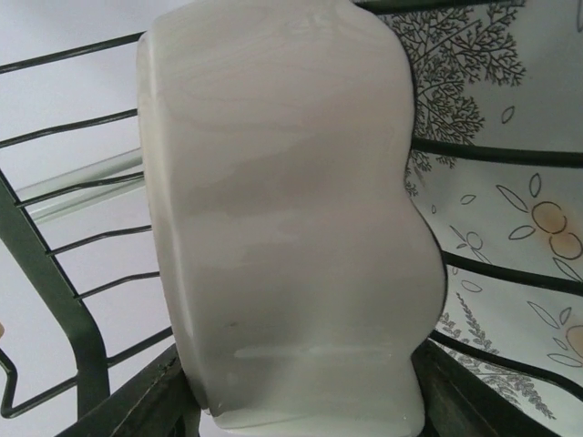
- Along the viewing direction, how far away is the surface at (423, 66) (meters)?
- 0.123 meters.
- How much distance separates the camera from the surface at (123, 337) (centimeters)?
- 37.8 centimeters.
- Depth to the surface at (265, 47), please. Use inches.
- 3.0 inches.
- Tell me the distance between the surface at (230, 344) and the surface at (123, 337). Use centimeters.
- 34.9 centimeters.
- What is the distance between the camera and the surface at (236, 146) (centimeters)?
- 7.3 centimeters.
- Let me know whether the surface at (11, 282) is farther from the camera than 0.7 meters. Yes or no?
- No.
